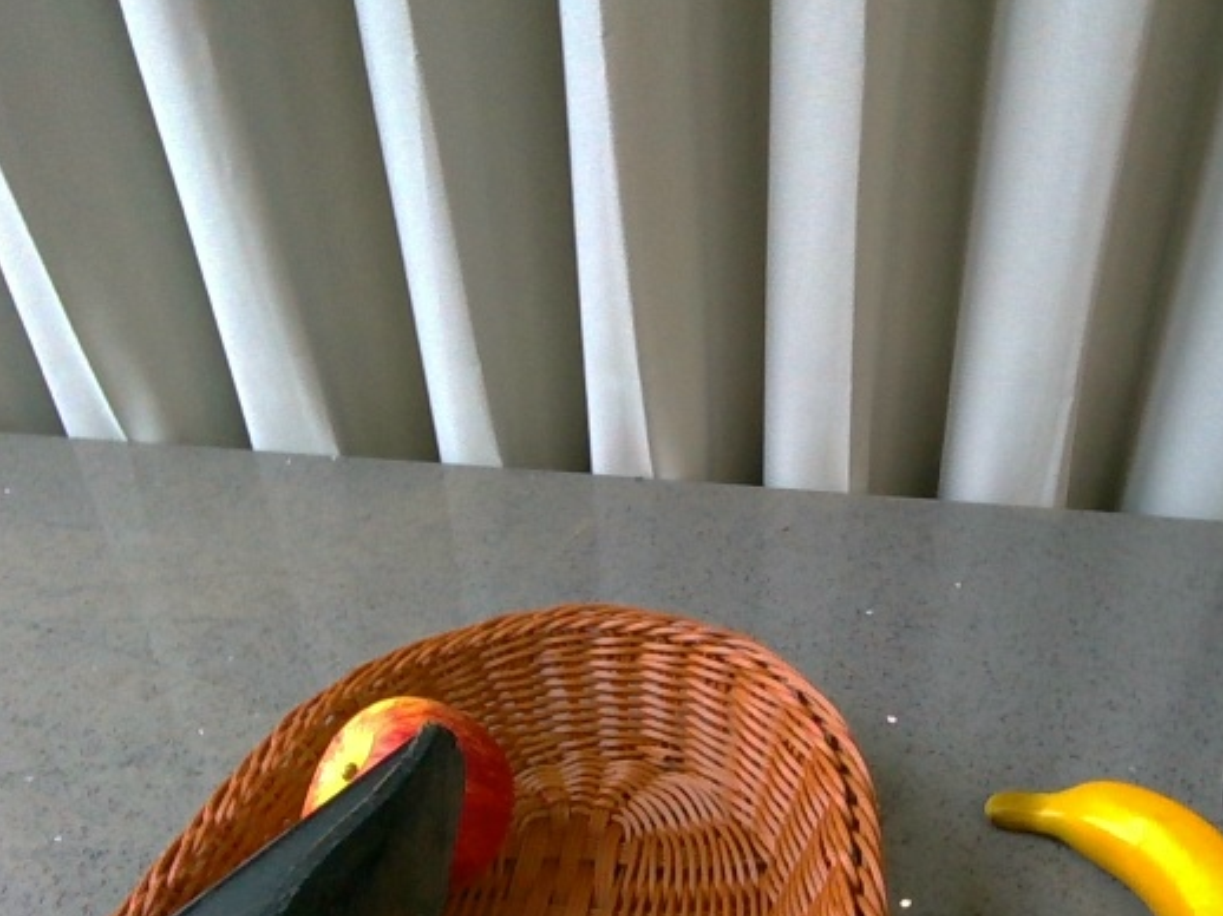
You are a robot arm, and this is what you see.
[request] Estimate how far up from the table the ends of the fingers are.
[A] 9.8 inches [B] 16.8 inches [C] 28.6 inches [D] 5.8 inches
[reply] A
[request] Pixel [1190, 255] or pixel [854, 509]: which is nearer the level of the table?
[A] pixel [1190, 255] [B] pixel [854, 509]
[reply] B
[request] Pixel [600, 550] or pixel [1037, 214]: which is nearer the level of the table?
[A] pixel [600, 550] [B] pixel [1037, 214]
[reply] A
